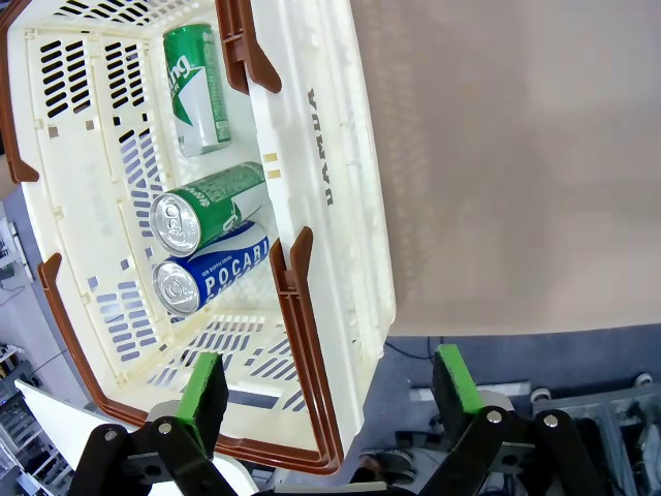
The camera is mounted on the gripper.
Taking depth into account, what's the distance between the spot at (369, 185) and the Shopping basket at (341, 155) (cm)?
Approx. 7.1 centimeters.
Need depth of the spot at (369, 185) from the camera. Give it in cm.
Approx. 31.7 centimeters.
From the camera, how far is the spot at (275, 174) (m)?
Approx. 0.162 meters.
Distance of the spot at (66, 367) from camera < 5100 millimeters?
Yes.
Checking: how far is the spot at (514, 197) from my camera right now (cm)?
Approx. 31.0 centimeters.
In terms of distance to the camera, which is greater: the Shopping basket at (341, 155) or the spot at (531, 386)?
The spot at (531, 386).
